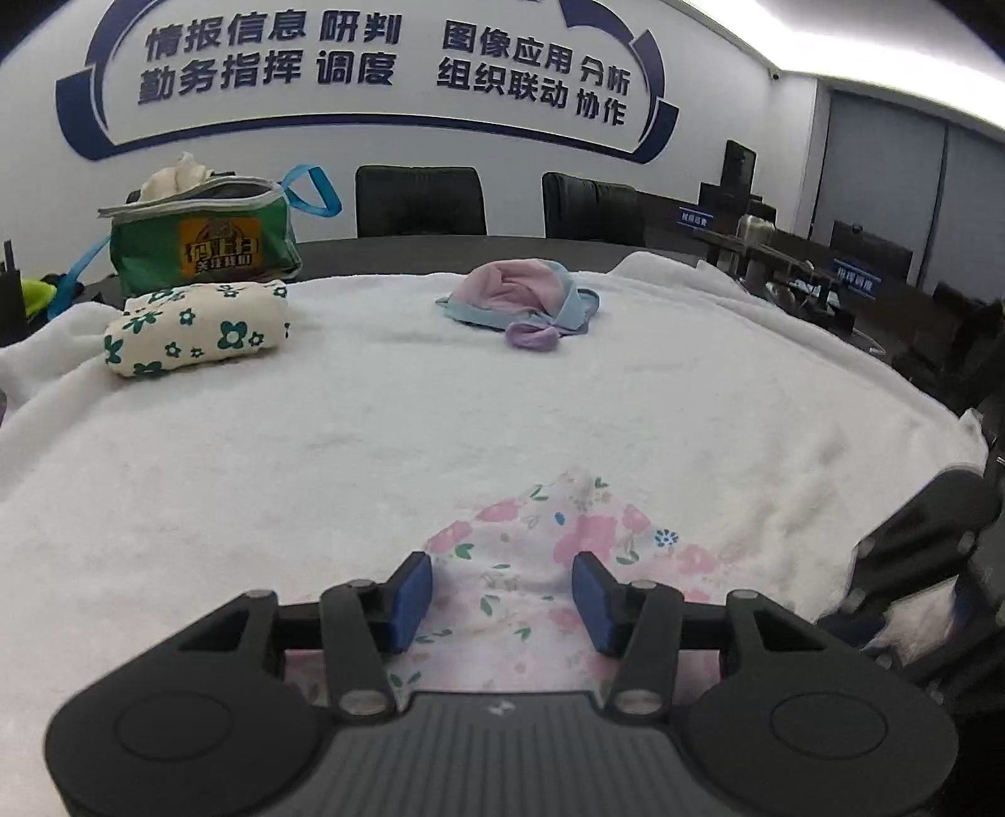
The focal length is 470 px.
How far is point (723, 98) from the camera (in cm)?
265.5
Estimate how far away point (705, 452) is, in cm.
29.7
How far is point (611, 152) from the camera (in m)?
2.632
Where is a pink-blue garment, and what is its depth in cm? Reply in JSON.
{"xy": [532, 299], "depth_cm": 45.5}
